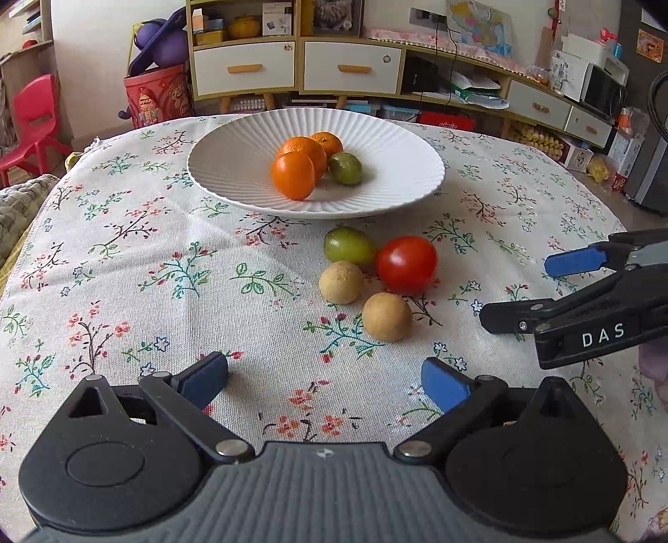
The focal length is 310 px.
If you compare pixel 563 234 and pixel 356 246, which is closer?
pixel 356 246

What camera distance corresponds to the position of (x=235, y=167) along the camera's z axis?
0.792 ft

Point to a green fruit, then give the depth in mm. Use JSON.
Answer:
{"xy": [345, 168], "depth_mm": 245}

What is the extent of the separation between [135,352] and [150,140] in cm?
30.0

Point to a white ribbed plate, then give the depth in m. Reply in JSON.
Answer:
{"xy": [234, 167], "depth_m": 0.240}

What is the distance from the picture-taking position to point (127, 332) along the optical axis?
15.4 cm

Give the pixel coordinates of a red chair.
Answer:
(34,121)

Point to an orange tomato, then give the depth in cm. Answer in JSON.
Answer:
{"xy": [293, 176], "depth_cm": 21.2}

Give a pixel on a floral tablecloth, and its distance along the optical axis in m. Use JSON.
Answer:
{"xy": [167, 272], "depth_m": 0.188}

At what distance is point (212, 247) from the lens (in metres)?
0.203

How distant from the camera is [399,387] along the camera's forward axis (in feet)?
0.482

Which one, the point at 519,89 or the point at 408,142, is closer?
the point at 408,142

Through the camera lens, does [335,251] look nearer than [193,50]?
Yes

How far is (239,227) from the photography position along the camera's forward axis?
8.53 inches

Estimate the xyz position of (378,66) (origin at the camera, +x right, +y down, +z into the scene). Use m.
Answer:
(0.196, -0.813, 0.933)

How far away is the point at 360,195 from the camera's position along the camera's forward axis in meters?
0.241

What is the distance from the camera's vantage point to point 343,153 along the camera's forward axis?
0.250 meters

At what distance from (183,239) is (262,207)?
7.3 cm

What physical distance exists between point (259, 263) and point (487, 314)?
5.67 inches

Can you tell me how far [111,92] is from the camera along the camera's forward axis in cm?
98.1

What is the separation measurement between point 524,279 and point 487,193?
134 mm

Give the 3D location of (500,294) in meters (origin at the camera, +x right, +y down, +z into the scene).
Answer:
(0.121, 0.006, 0.190)

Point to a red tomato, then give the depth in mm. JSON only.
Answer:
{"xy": [406, 264], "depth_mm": 173}
